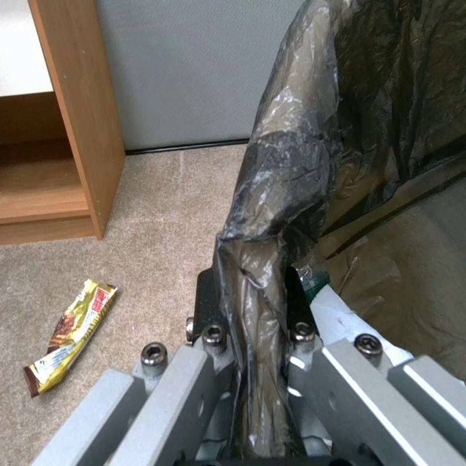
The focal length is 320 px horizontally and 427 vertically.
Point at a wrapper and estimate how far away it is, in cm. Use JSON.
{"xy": [83, 316], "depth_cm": 53.0}
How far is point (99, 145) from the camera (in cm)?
67.2
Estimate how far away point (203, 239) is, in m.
0.638
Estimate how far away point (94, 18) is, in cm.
65.9
